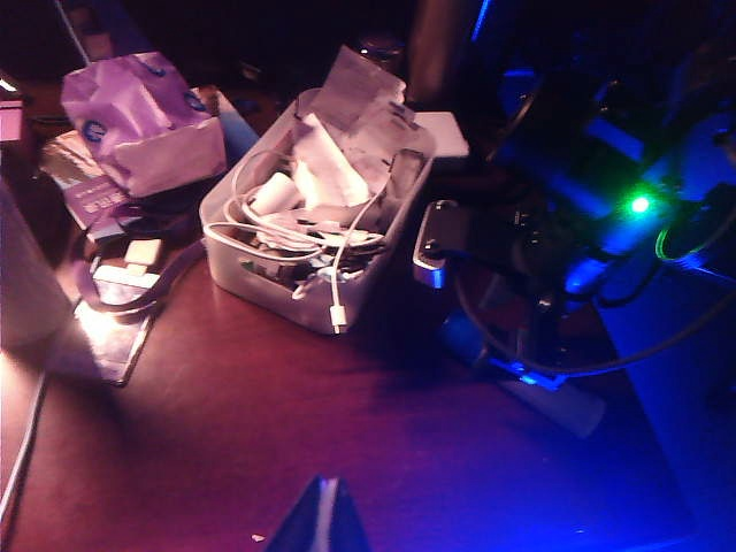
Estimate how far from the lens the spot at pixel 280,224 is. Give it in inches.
18.0 in
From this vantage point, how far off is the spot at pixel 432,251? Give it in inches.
14.5 in
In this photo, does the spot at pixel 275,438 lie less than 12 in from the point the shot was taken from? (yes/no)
no
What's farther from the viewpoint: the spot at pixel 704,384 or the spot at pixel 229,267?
the spot at pixel 704,384
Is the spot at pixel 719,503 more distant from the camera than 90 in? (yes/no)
no
